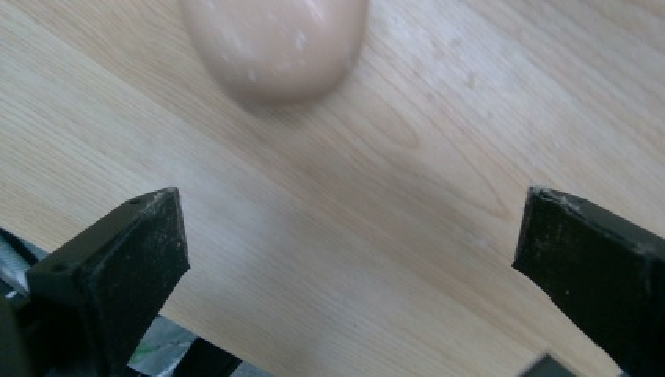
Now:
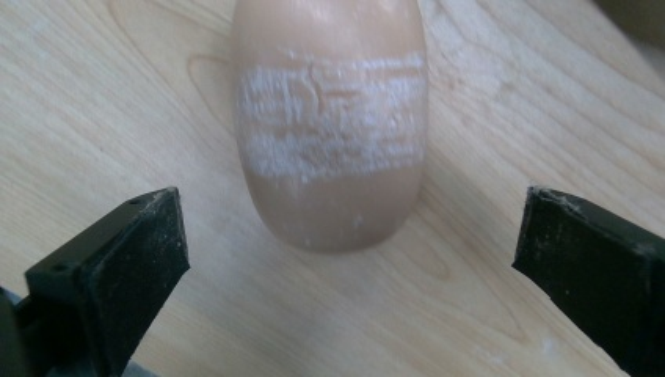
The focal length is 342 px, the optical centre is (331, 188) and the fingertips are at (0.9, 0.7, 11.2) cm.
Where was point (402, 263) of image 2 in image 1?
[363, 129]
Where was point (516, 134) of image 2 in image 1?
out of view
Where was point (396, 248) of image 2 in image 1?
[355, 113]
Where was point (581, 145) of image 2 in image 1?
out of view
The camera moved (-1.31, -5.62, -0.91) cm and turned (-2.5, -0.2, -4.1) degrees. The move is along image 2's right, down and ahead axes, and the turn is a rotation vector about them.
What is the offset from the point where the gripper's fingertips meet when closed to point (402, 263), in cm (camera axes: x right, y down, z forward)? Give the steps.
Same point in image 1: (363, 129)
Lens distortion: small
Without the rotation = (363, 129) rotated by (2.5, 0.2, 4.1) degrees = (369, 116)
Shift in y = 116 − 263 = -147 px
Pixels from centre = 116 − 188 = -72 px
Depth = (focal length × move down − pixels from centre × move ahead) ÷ shift = (342 × (-5.62) − (-72) × (-0.91)) ÷ (-147) = (-1922.04 − 65.52) ÷ (-147) = -1987.56 ÷ (-147) = 13.5 cm
Right of the camera = (x − centre x) × depth ÷ focal length = (402 − 331) × 13.5 ÷ 342 = 2.8 cm
Down from the camera = (y − centre y) × depth ÷ focal length = (263 − 188) × 13.5 ÷ 342 = 3.0 cm
Offset = (right, down, depth) − fingertips = (2.8, 3.0, 13.5) − (0.9, 0.7, 11.2) = (1.9, 2.3, 2.3) cm
Would closing now pinch that exact spot? no
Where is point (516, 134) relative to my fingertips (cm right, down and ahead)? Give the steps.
Same point in image 1: out of view, so can't triangulate
Depth by eye ≈ 12.0 cm
Right of the camera = (x − centre x) × depth ÷ focal length = (516 − 331) × 12.0 ÷ 342 = 6.5 cm
Down from the camera = (y − centre y) × depth ÷ focal length = (134 − 188) × 12.0 ÷ 342 = -1.9 cm
Offset = (right, down, depth) − fingertips = (6.5, -1.9, 12.0) − (0.9, 0.7, 11.2) = (5.6, -2.6, 0.8) cm
Would closing now pinch that exact spot? no
